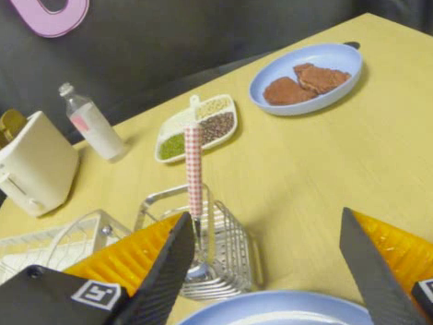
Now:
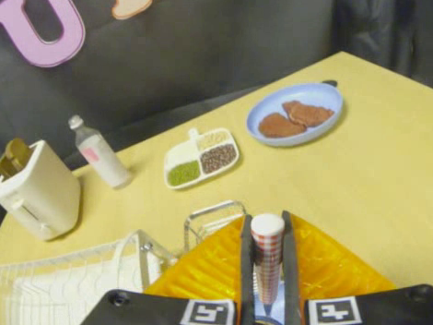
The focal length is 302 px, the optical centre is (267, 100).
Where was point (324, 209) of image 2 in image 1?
[321, 187]
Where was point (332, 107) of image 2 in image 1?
[349, 70]
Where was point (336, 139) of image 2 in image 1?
[350, 108]
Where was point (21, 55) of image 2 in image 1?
[28, 27]
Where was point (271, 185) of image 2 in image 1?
[267, 159]
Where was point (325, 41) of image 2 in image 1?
[349, 1]
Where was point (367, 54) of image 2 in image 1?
[396, 15]
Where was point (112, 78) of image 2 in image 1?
[118, 45]
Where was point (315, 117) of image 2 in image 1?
[329, 82]
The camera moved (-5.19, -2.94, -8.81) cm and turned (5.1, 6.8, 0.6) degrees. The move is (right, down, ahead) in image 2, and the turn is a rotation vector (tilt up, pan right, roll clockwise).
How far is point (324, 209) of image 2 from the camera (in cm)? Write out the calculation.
In image 1: (321, 187)
Lens distortion: too large to triangulate
Estimated depth: about 39.9 cm
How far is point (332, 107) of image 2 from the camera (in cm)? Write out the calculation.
In image 1: (349, 70)
Lens distortion: too large to triangulate
Estimated depth: about 60.1 cm
